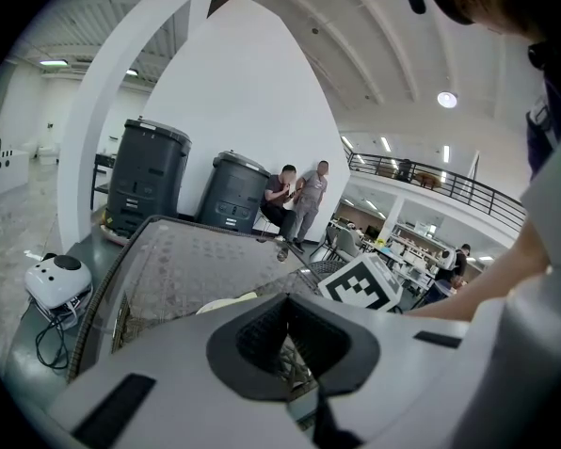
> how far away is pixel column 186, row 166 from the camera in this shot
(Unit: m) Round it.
~1.61 m
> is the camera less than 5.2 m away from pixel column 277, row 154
yep
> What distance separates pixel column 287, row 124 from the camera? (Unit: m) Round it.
~2.02 m
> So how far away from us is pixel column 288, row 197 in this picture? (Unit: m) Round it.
~2.27 m
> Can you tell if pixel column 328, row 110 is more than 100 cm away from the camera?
yep
